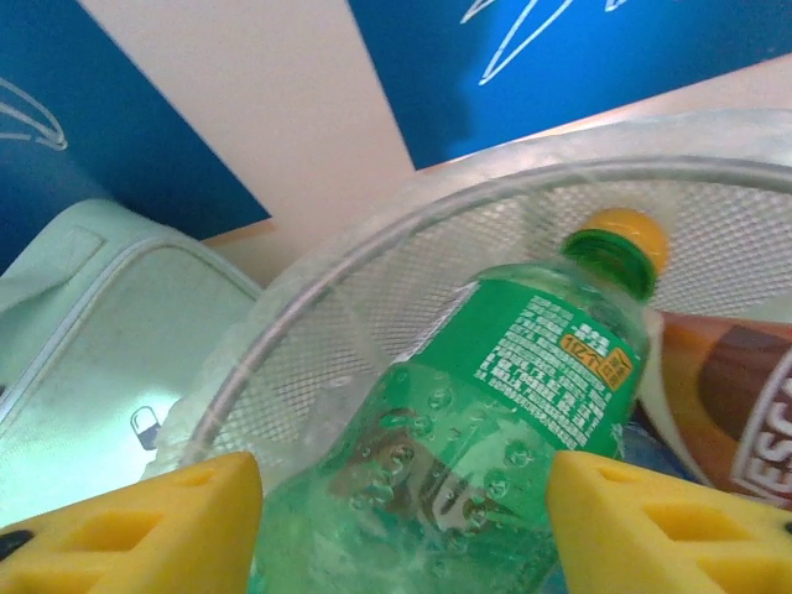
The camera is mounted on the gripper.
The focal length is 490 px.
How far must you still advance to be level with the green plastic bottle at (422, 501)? approximately 8 mm
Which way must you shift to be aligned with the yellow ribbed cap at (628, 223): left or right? right
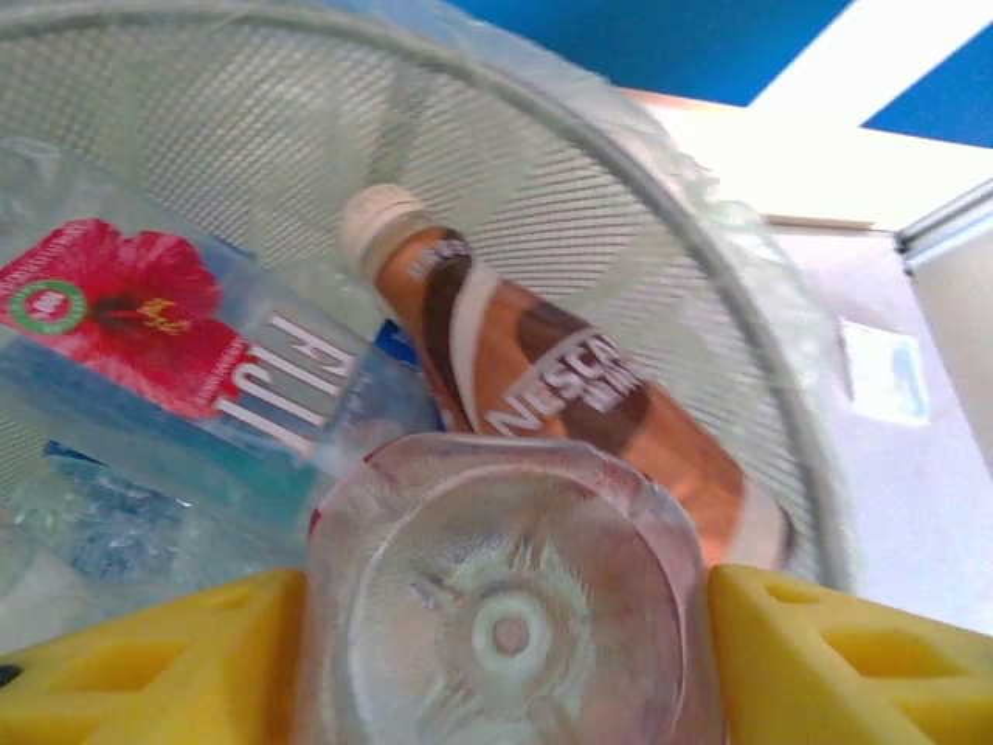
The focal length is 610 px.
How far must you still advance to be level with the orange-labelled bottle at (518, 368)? approximately 71 mm
